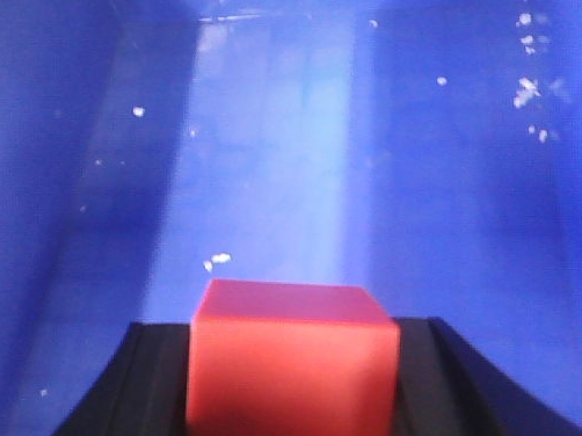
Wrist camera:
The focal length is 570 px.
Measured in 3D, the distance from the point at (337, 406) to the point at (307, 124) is twelve inches.
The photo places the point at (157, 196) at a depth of fifteen inches.
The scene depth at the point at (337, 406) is four inches.
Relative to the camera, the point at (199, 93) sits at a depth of seventeen inches.
